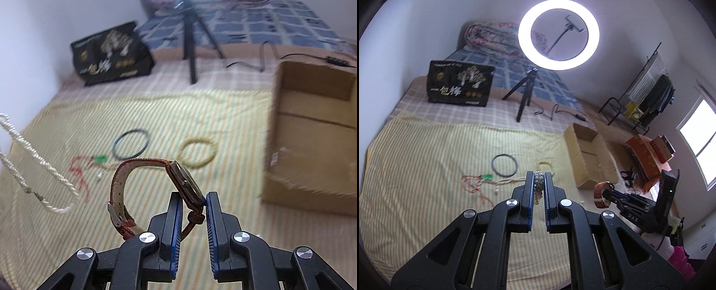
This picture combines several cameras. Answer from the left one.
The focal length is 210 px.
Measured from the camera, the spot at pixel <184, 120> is 36.5 cm away.
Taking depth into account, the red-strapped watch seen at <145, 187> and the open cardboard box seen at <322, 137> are 28.2 cm apart.
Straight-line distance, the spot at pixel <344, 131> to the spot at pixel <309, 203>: 17.1 cm.
